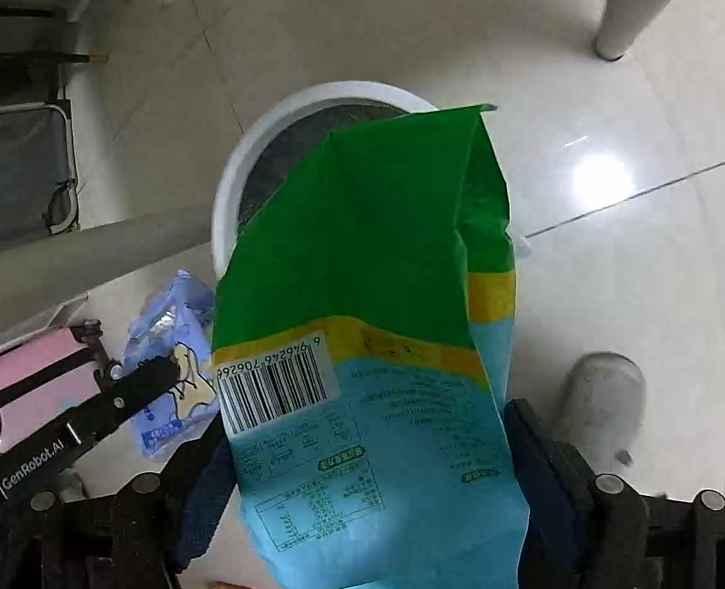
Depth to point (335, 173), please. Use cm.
10.9 cm.
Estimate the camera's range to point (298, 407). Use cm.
9.0 cm.
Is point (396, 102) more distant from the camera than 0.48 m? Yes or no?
No.
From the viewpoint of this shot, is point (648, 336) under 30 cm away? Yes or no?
No.
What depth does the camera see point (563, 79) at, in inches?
14.8 in.
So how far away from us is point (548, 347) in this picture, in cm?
47.8 cm.
